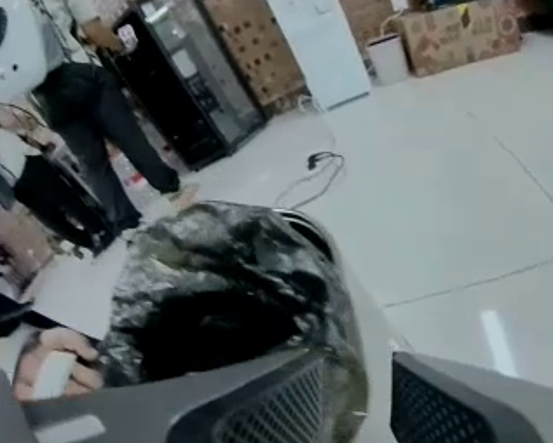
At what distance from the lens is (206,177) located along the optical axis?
1668mm

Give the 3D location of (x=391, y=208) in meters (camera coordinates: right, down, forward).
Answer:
(0.282, -0.034, 0.608)

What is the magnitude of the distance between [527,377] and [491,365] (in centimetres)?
5.7

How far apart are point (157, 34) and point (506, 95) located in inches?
69.74

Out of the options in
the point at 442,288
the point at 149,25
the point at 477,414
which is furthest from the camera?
the point at 149,25

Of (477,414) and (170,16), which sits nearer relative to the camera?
(477,414)

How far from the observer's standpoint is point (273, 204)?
0.949m

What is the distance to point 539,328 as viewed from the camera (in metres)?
0.244

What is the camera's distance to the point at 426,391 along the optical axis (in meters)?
0.070

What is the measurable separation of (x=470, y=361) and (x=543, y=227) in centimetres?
30.4

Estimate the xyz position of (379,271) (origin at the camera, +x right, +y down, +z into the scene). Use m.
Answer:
(0.208, 0.104, 0.507)

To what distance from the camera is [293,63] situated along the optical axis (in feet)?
5.403

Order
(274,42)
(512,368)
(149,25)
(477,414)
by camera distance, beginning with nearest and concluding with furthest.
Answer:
1. (477,414)
2. (512,368)
3. (149,25)
4. (274,42)

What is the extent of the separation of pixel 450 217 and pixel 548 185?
24.3 cm

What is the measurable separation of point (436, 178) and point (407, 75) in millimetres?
986

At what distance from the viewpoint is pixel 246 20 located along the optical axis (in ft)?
4.960

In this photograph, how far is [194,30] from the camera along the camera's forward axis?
1.453 meters

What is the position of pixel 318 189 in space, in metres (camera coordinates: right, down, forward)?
(0.135, -0.107, 0.862)

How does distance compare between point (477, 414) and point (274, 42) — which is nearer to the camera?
point (477, 414)

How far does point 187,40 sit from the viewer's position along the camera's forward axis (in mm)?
1453

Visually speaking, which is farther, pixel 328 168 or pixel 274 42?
pixel 274 42

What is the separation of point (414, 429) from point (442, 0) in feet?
5.131

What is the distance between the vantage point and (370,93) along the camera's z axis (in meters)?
1.297
